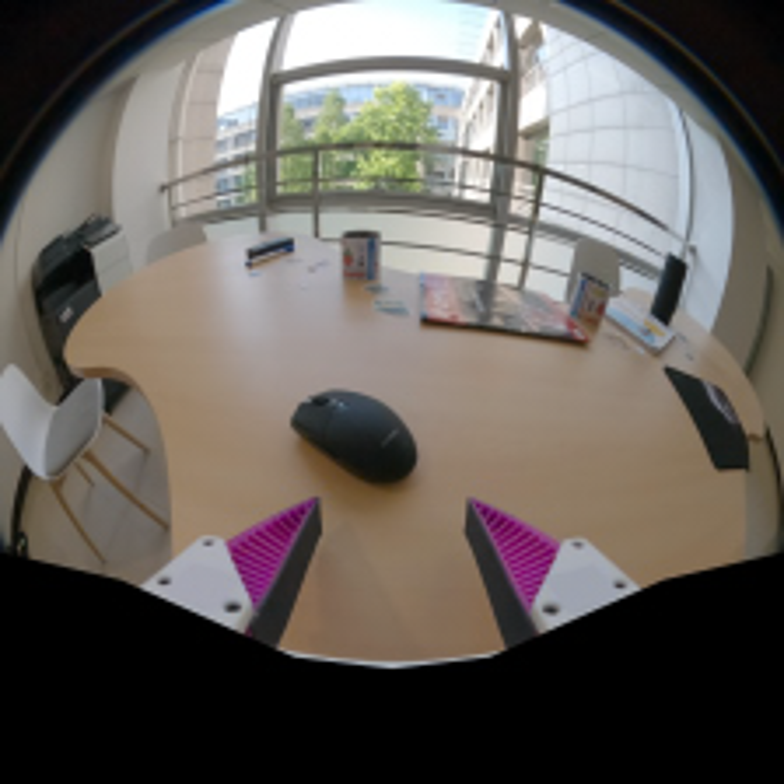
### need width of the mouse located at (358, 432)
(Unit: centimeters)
5.4 centimeters.

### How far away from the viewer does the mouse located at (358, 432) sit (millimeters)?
220 millimeters.

